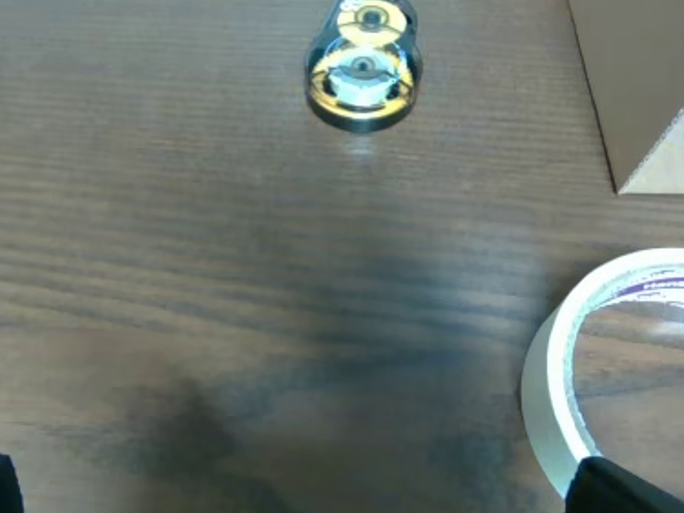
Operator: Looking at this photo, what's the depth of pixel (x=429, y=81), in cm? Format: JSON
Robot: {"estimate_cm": 25.3}
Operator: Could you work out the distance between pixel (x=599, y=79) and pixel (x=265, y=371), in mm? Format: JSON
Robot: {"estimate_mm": 170}
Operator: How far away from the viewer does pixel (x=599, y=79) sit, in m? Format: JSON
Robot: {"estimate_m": 0.240}
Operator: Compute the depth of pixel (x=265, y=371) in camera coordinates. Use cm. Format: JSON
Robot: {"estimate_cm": 19.1}
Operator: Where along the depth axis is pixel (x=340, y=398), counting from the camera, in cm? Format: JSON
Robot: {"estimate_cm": 18.8}
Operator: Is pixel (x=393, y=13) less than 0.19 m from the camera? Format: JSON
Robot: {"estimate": false}
